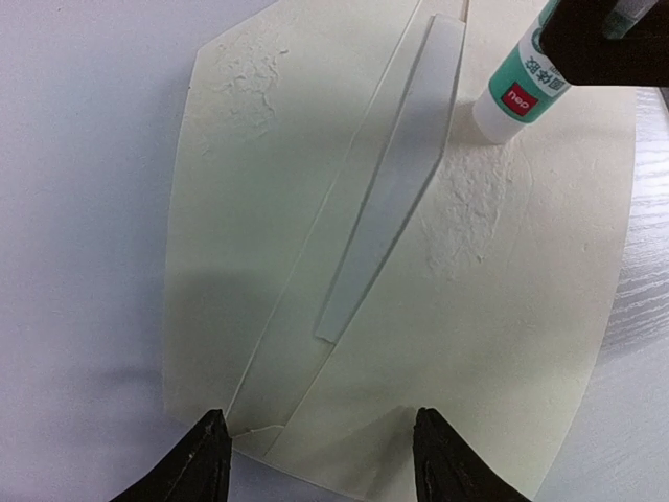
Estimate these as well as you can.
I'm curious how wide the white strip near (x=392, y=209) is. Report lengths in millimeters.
around 15 millimeters

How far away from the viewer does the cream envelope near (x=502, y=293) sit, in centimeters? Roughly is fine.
around 10 centimeters

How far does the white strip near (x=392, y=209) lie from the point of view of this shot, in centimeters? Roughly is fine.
around 10 centimeters

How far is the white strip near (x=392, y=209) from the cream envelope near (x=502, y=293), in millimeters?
around 43 millimeters

